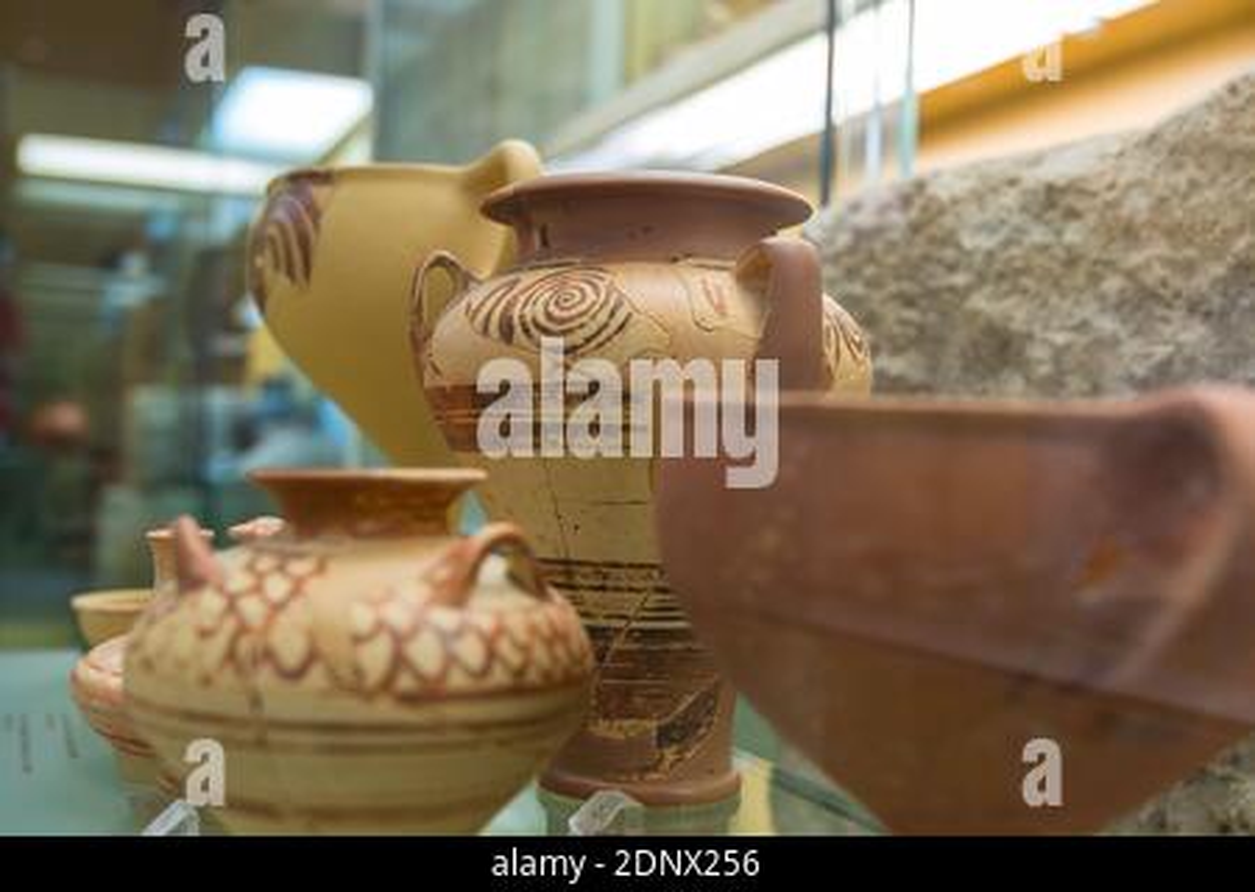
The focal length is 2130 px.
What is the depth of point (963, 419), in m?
0.678
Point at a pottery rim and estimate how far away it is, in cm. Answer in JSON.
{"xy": [648, 185], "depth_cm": 91.8}
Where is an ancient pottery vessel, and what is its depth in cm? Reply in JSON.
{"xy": [606, 503], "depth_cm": 89.3}
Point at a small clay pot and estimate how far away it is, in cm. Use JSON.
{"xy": [361, 662], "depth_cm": 74.3}
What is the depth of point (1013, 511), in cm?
67.2
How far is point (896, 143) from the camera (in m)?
1.231
